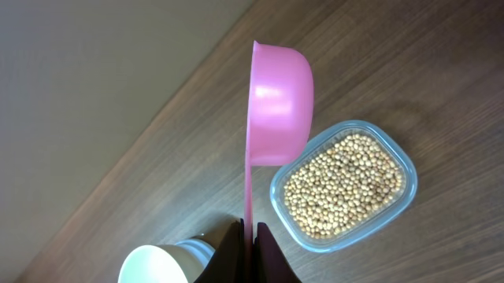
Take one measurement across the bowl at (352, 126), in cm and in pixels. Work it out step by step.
Actual span ≈ 15.9 cm
Edges: (287, 228), (397, 145)
Span in pixels = √((397 − 287)² + (228 − 145)²) = 138 px
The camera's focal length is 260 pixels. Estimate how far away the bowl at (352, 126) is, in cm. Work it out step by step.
Depth = focal length × actual span / span in pixels = 260 × 15.9 / 138 = 30.0 cm
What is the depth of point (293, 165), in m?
0.328
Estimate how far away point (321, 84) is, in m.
0.391
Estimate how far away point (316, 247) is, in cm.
29.9
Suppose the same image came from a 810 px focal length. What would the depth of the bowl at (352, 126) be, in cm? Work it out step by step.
Depth = focal length × actual span / span in pixels = 810 × 15.9 / 138 = 93.3 cm
